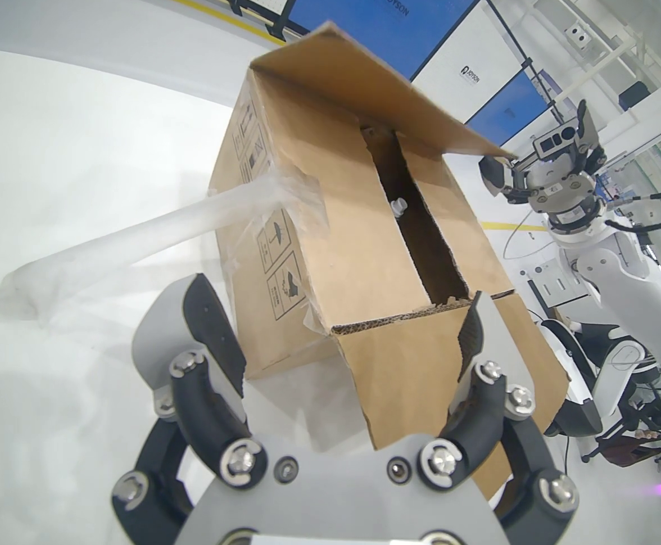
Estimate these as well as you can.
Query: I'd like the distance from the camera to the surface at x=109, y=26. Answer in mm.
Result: The distance from the camera to the surface at x=109, y=26 is 1160 mm.
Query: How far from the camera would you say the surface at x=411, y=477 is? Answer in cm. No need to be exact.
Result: The range from the camera to the surface at x=411, y=477 is 6 cm.
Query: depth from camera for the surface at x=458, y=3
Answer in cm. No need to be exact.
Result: The surface at x=458, y=3 appears at a camera distance of 212 cm.
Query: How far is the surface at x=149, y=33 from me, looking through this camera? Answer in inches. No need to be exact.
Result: From where the picture was taken, the surface at x=149, y=33 is about 50 in away.
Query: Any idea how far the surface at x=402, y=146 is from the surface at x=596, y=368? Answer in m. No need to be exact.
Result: In the real scene, the surface at x=402, y=146 and the surface at x=596, y=368 are separated by 2.20 m, point to point.
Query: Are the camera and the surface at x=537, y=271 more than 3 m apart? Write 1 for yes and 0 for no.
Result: 0
